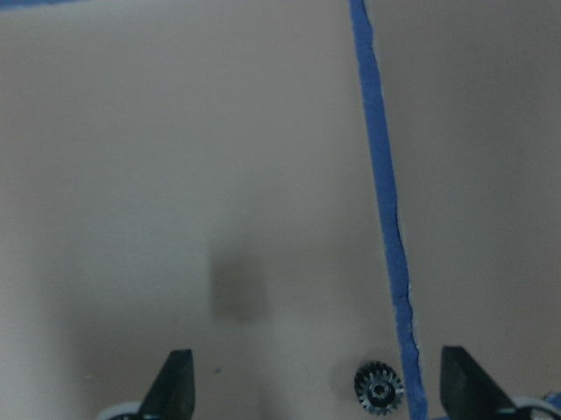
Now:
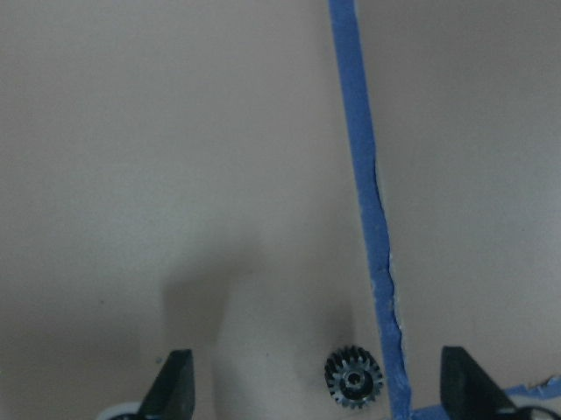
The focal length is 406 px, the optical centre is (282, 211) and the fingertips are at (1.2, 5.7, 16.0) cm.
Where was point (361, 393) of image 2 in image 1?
[385, 402]
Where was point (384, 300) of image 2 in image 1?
[404, 323]
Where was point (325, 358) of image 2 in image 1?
[355, 372]
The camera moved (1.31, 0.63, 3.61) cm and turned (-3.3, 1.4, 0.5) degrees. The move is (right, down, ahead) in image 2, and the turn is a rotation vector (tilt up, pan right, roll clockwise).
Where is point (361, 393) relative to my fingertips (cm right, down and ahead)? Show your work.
Same point in image 1: (385, 402)
Lens distortion: small
With the camera's turn undone = (385, 402) rotated by (3.3, -1.4, -0.5) degrees = (374, 372)
Shift in y = 372 - 393 = -21 px
Pixels from centre = 372 - 211 = 161 px
Depth = (focal length * move down - pixels from centre * move ahead) / shift = (406 * 0.63 - 161 * 3.61) / (-21) = (255.78 - 581.21) / (-21) = -325.43 / (-21) = 15.5 cm
Right of the camera = (x - centre x) * depth / focal length = (361 - 282) * 15.5 / 406 = 3.0 cm
Down from the camera = (y - centre y) * depth / focal length = (393 - 211) * 15.5 / 406 = 6.9 cm
Offset = (right, down, depth) - fingertips = (3.0, 6.9, 15.5) - (1.2, 5.7, 16.0) = (1.8, 1.2, -0.5) cm
If I closed now, would that point be between the fingertips? maybe
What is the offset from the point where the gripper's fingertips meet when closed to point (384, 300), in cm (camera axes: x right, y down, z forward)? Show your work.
Same point in image 1: (404, 323)
Lens distortion: small
With the camera's turn undone = (404, 323) rotated by (3.3, -1.4, -0.5) degrees = (392, 297)
Shift in x = 392 - 384 = 8 px, too small to triangulate
Depth by eye ≈ 16.6 cm
Right of the camera = (x - centre x) * depth / focal length = (384 - 282) * 16.6 / 406 = 4.2 cm
Down from the camera = (y - centre y) * depth / focal length = (300 - 211) * 16.6 / 406 = 3.6 cm
Offset = (right, down, depth) - fingertips = (4.2, 3.6, 16.6) - (1.2, 5.7, 16.0) = (3.0, -2.1, 0.6) cm
If I closed now, would that point be between the fingertips? no
